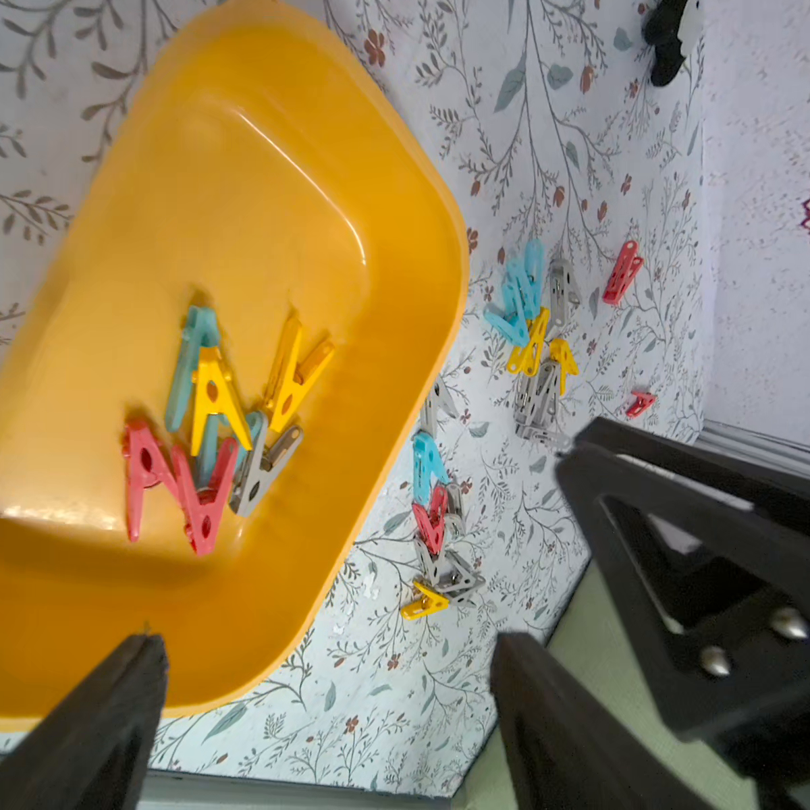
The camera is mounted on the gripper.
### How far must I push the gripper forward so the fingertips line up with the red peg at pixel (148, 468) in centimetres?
10.9 cm

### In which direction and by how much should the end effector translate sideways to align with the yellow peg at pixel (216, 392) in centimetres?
left by 5.5 cm

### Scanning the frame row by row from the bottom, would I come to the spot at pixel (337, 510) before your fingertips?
no

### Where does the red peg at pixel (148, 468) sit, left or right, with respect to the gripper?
left

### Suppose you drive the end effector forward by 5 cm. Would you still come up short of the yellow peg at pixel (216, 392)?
yes

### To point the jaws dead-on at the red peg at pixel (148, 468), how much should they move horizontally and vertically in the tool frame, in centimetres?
left by 8.6 cm, down by 3.0 cm

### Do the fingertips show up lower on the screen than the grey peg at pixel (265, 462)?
yes

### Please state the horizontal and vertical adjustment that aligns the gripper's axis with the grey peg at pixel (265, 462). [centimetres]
left by 4.1 cm, down by 5.3 cm

